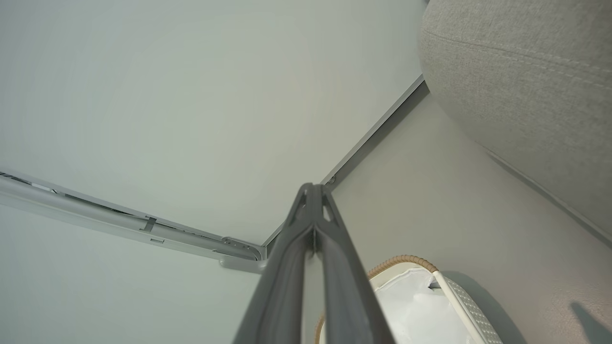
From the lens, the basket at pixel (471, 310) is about 278 millimeters away.
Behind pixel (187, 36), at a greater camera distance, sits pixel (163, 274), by 151 millimeters.
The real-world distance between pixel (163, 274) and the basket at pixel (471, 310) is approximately 697 millimeters.
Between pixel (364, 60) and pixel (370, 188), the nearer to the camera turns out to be pixel (364, 60).
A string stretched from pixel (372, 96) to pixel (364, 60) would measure 99 millimeters.
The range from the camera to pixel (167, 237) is 735 millimeters.
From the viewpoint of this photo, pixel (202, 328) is 599 millimeters away.
